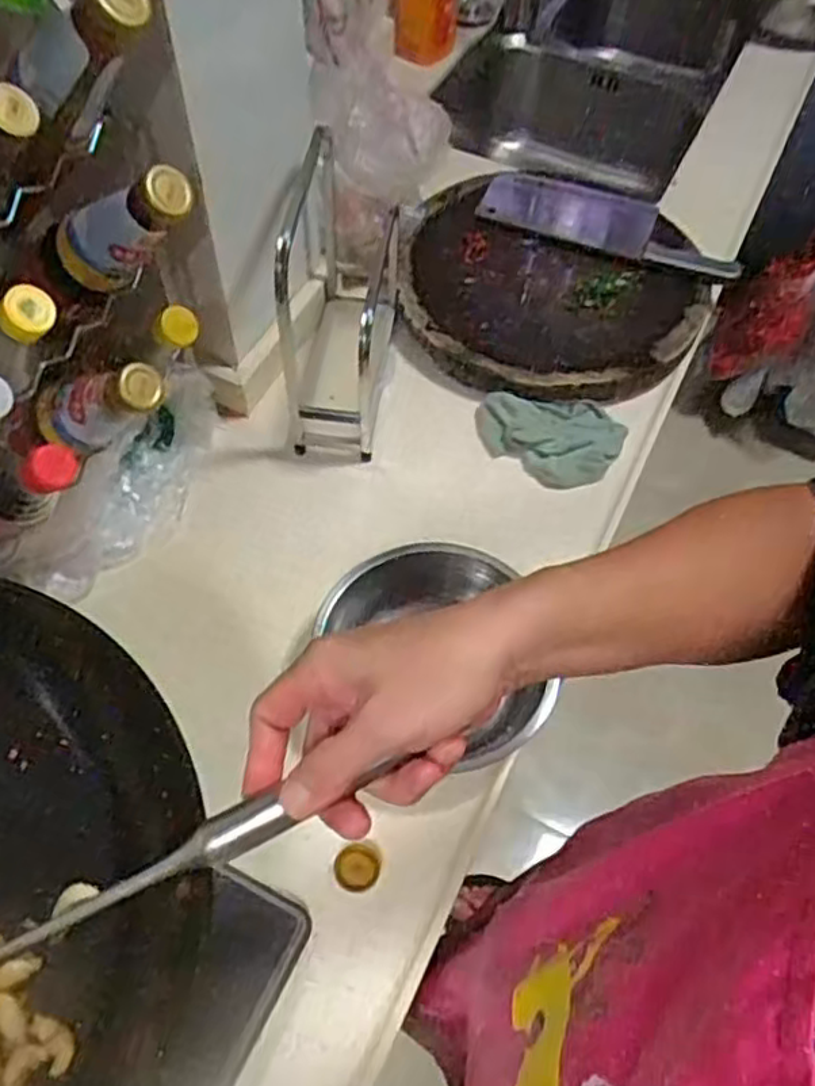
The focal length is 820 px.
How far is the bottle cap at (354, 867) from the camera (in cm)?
63.9
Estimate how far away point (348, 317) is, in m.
0.783
